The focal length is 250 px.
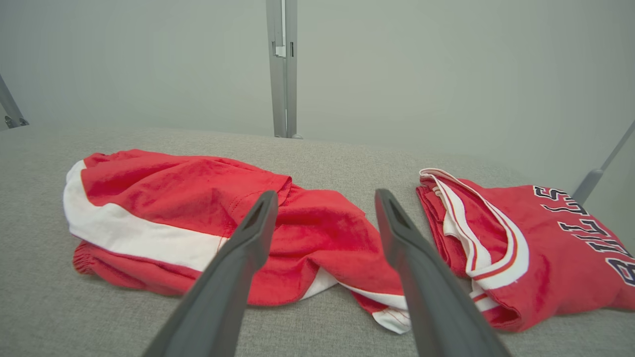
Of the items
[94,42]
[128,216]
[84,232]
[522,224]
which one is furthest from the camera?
[94,42]

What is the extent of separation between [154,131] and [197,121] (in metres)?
0.35

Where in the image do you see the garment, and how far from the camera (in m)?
[188,198], 0.218 m

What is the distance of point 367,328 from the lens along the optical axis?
17.7 cm

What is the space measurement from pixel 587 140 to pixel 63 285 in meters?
1.11

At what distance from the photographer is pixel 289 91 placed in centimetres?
70.1

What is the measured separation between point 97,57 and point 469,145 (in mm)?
1142

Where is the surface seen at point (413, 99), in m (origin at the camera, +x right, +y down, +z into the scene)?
(0.270, -0.218, 0.669)

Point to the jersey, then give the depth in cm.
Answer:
[521, 238], 22.6 cm

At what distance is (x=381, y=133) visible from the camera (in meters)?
0.73

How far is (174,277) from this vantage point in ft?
0.59

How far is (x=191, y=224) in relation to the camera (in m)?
0.22

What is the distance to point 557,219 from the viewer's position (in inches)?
10.14

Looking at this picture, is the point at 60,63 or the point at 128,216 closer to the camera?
the point at 128,216

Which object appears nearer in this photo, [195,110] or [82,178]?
[82,178]

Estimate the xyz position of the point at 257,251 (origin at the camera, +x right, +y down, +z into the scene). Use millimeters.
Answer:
(-20, 25, 82)

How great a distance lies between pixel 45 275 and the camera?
0.19m

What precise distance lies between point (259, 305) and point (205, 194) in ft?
0.35

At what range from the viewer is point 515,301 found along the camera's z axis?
0.554 feet
